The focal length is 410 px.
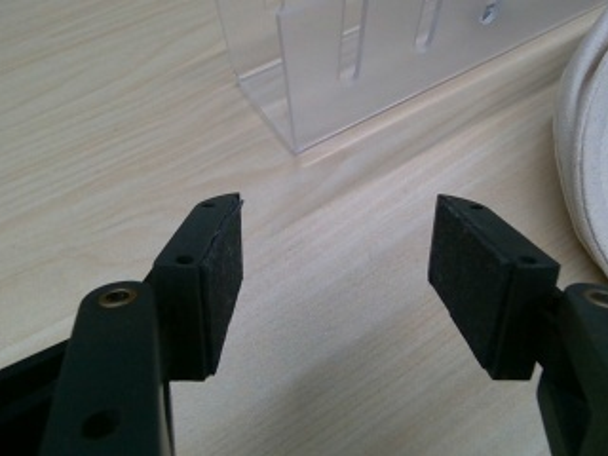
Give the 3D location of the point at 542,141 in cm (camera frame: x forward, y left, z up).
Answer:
(18.4, -10.8, 3.9)

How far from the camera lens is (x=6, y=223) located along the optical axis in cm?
18.1

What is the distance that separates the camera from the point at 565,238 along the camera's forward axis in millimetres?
157

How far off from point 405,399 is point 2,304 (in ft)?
0.502

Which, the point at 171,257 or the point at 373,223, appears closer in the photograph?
the point at 171,257

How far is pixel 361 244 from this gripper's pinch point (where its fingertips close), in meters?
0.052

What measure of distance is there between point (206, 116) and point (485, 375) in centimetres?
16.7

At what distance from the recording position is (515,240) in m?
0.083

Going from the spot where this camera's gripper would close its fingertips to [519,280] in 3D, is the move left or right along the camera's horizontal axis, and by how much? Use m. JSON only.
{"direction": "right", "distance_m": 0.028}

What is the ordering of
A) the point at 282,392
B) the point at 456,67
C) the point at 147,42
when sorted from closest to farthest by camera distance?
1. the point at 282,392
2. the point at 456,67
3. the point at 147,42

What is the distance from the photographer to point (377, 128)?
195 millimetres

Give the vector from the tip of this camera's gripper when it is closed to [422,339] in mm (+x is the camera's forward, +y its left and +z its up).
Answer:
(29, -29, -36)

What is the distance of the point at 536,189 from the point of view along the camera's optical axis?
6.70 inches

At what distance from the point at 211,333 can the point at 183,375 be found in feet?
0.035

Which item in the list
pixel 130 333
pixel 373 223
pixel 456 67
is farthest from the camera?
pixel 456 67

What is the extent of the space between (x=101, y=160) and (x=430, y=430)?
0.588 ft

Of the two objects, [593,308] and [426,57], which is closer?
[593,308]

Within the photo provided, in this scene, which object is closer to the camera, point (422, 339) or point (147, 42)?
point (422, 339)

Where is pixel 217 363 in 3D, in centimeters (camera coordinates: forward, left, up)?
(8.4, 1.8, -2.8)

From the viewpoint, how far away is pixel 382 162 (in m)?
0.183

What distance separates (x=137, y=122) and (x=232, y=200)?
13.2 centimetres

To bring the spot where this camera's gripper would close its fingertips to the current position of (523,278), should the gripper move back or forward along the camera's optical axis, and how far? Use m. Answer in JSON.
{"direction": "back", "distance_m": 0.036}

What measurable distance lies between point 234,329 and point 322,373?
0.035 metres

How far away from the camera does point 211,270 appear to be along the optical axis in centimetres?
7.9

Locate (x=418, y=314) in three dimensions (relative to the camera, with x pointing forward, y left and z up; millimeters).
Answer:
(145, -41, -31)

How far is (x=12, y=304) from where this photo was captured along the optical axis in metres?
0.159

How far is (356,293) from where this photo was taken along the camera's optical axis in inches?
5.97
